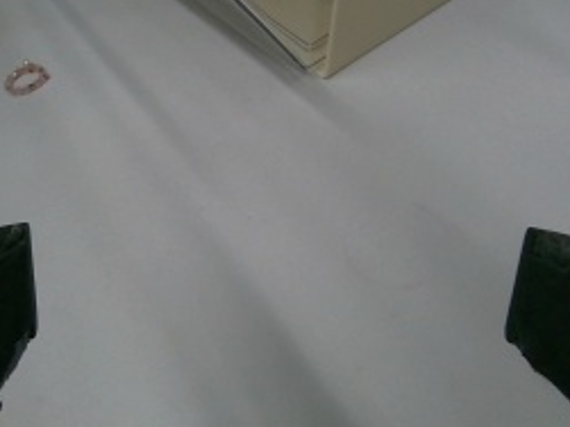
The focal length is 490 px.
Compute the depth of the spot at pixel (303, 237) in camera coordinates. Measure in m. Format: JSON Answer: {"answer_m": 0.203}
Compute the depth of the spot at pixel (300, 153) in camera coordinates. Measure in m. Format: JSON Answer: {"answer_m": 0.228}
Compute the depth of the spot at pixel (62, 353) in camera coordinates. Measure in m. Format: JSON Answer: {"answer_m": 0.186}
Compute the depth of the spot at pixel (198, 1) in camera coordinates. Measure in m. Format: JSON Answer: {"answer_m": 0.308}
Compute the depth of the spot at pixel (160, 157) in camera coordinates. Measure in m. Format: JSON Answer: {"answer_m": 0.237}
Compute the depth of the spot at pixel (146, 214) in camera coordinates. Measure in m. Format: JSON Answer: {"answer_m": 0.219}
